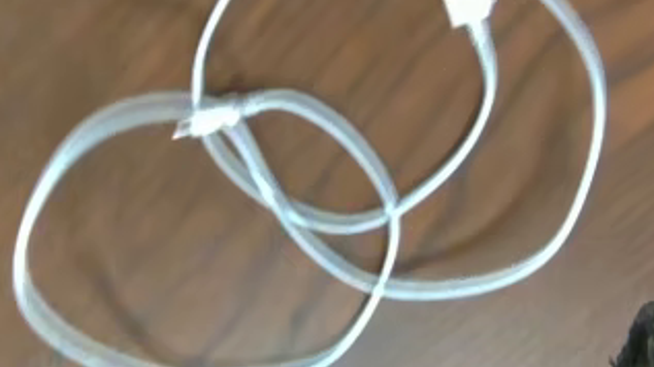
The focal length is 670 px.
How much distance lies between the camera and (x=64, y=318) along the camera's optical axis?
9.89 inches

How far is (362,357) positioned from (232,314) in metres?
0.050

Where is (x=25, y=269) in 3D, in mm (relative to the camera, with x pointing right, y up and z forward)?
(-115, -33, 250)

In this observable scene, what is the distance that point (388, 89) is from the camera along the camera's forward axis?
0.793 ft

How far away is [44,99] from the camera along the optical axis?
0.244 meters

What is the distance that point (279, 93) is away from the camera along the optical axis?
24.2cm

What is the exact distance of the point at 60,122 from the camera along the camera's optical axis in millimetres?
244

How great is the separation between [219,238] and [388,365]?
0.254 feet

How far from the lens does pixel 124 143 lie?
245 mm

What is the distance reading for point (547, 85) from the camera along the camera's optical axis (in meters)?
0.241

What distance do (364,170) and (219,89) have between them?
2.37 inches

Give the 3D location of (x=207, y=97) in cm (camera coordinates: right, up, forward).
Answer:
(-4.4, 3.2, 24.2)

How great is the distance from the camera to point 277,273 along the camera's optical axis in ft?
0.815

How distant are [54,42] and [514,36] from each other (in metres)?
0.168

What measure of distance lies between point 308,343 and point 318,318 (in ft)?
0.033

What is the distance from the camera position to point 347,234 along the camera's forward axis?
9.70 inches

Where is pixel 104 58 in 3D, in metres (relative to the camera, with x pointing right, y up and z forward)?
(-0.083, 0.047, 0.242)
